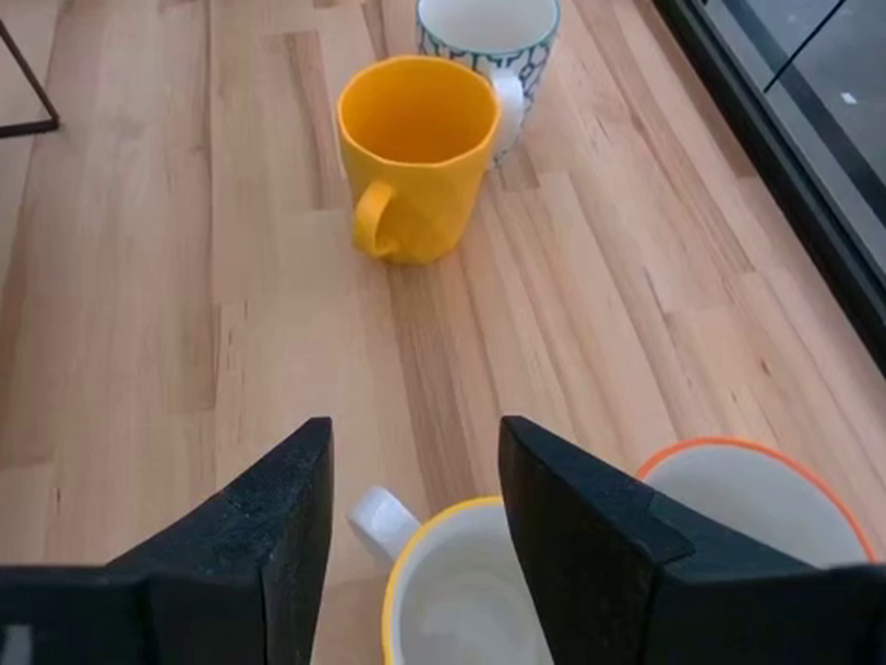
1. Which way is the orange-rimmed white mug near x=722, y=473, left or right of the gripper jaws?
right
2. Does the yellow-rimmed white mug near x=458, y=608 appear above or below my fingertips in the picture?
Below.
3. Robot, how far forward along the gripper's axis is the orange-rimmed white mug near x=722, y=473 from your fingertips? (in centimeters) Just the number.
9.8
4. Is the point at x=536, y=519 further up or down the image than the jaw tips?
Down.
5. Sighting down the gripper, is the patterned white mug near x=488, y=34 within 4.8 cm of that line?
No.
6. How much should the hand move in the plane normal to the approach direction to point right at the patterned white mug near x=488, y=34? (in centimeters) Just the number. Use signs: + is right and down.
(5.8, -9.9)
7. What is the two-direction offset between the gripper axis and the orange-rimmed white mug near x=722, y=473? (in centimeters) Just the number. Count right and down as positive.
(12.3, 7.3)
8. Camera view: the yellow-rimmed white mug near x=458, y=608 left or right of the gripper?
right
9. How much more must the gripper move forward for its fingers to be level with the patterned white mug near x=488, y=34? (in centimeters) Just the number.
29.9
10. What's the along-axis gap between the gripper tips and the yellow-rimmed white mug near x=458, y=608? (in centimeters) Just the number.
9.6
